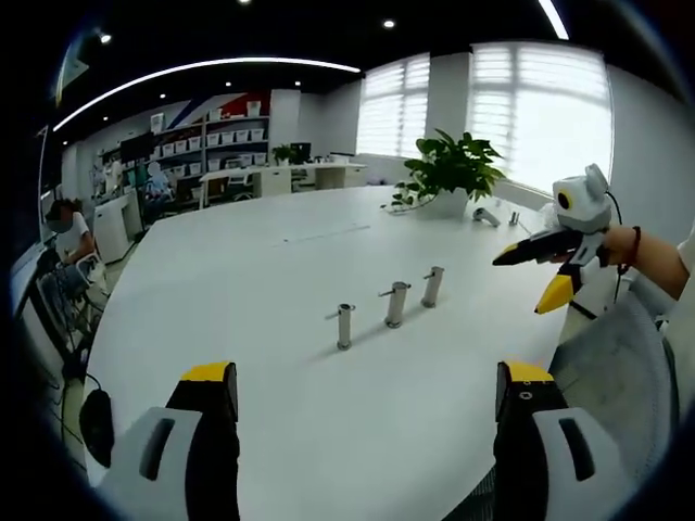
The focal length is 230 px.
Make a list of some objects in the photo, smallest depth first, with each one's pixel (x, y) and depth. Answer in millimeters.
1. white desk: [366, 343], 282 mm
2. silver metal cylinder: [393, 319], 306 mm
3. silver metal cylinder: [429, 300], 351 mm
4. green potted plant: [450, 173], 780 mm
5. white desk: [269, 180], 2689 mm
6. green potted plant: [282, 154], 2965 mm
7. white storage bin: [212, 139], 3442 mm
8. white storage bin: [253, 107], 3655 mm
9. white storage bin: [256, 135], 3996 mm

